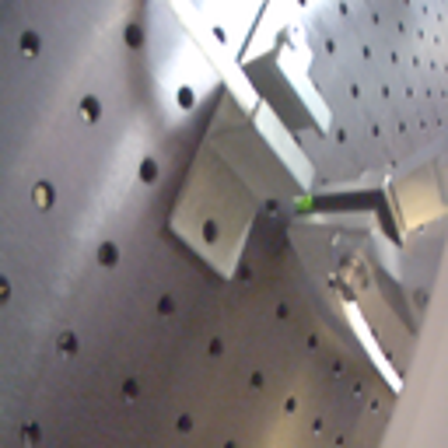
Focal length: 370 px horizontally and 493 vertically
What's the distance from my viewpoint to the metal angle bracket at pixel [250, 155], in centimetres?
Close to 12.3 cm.

